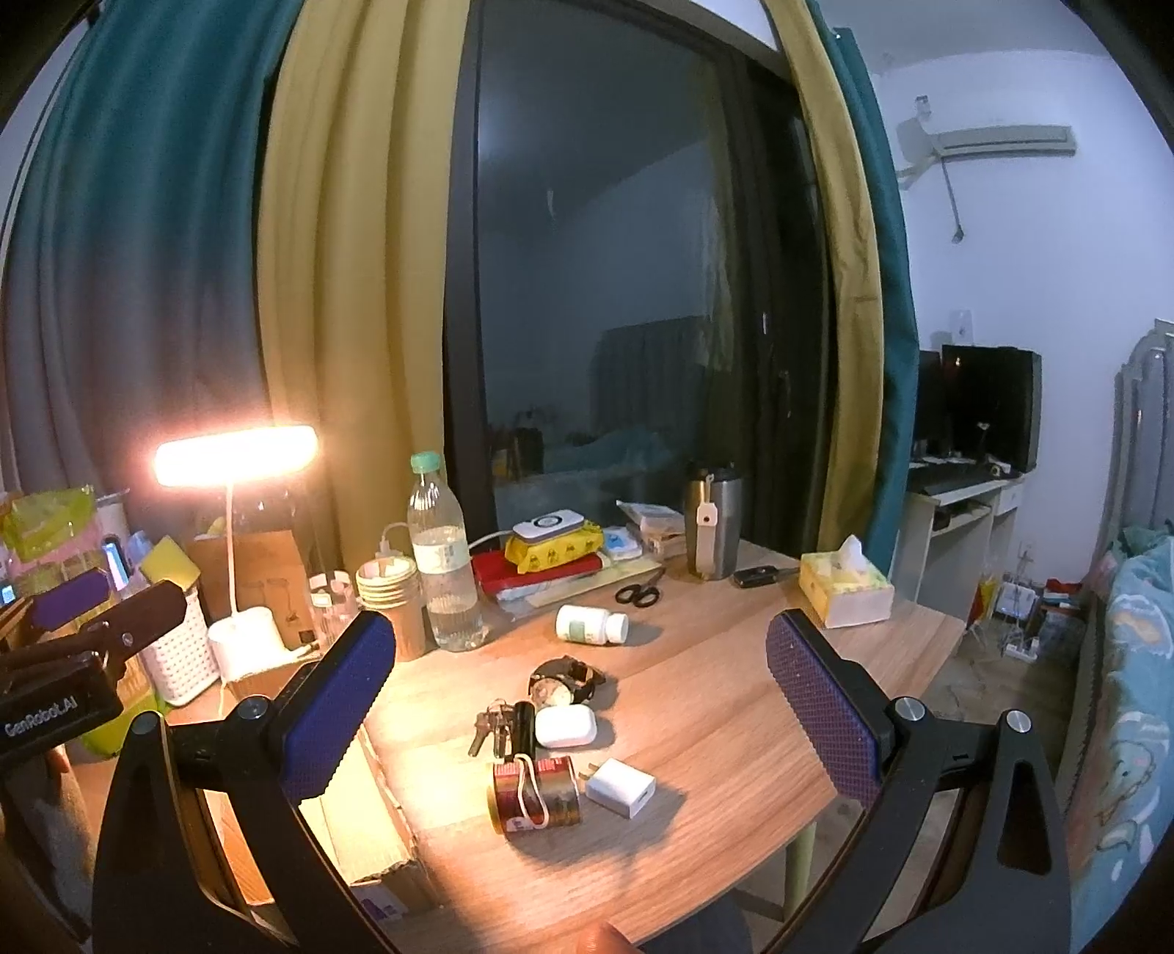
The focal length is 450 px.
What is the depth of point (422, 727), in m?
0.367
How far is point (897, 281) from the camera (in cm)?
87.1
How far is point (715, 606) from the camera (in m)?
0.558
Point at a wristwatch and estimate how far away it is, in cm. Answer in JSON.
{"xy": [566, 679], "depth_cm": 40.4}
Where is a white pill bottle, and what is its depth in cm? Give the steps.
Location: (591, 624)
Opposite edges: (555, 621), (629, 630)
Apparent span = √((629 - 555)² + (630 - 621)²) = 75 px
True span ≈ 8.5 cm
Depth = focal length · true span / apparent span = 450 · 8.5 / 75 = 51.0 cm
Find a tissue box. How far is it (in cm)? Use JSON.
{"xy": [844, 588], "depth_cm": 45.0}
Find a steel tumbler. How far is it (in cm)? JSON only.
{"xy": [712, 525], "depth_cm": 58.8}
